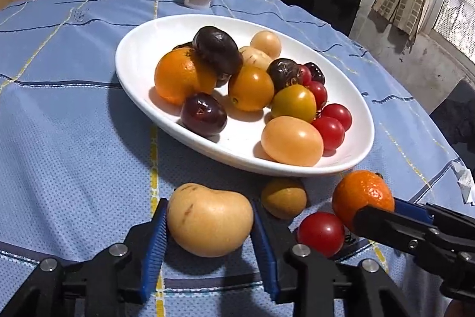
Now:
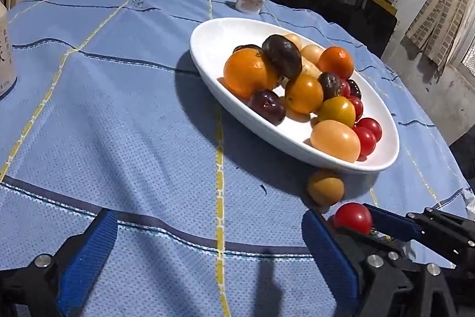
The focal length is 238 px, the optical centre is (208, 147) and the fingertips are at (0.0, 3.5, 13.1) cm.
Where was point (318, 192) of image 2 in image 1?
[274, 206]
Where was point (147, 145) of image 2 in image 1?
[73, 178]
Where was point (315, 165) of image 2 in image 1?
[268, 174]
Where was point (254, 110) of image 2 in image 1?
[183, 122]
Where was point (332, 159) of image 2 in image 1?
[284, 168]
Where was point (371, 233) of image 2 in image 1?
[346, 241]
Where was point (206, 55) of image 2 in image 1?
[137, 64]
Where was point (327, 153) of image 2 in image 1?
[279, 160]
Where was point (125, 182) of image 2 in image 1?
[49, 226]
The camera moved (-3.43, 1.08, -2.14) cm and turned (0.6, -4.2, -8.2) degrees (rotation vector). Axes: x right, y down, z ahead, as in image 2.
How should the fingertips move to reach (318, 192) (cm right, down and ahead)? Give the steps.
In image 1: (274, 206)
Lens distortion: too large to triangulate
Estimated depth ≈ 15.2 cm
Right of the camera ≈ 7.7 cm
Down from the camera ≈ 3.2 cm
Offset = (right, down, depth) − fingertips = (7.7, 3.2, 15.2) − (0.0, 3.5, 13.1) = (7.7, -0.3, 2.1) cm
Between the fingers? no
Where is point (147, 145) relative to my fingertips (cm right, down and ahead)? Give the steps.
In image 1: (73, 178)
Lens distortion: too large to triangulate
Estimated depth ≈ 15.8 cm
Right of the camera ≈ -4.2 cm
Down from the camera ≈ -0.1 cm
Offset = (right, down, depth) − fingertips = (-4.2, -0.1, 15.8) − (0.0, 3.5, 13.1) = (-4.2, -3.6, 2.7) cm
Between the fingers? no
